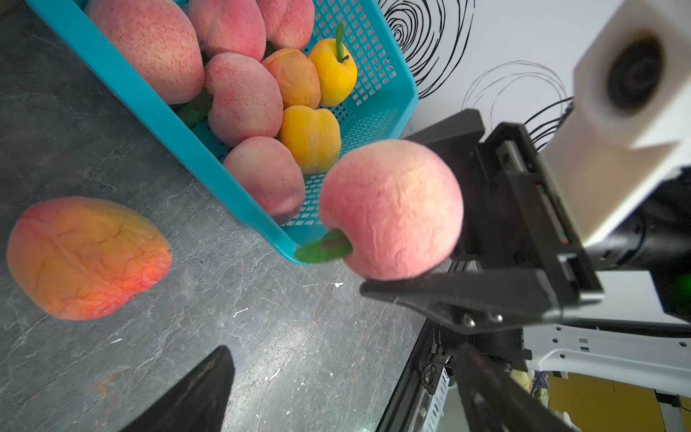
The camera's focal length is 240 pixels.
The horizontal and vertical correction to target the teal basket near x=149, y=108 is 0.107 meters left and 0.079 meters up.
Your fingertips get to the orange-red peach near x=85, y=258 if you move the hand 0.143 meters left, 0.009 meters up and 0.048 meters forward.
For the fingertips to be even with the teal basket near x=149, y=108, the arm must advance 0.083 meters.
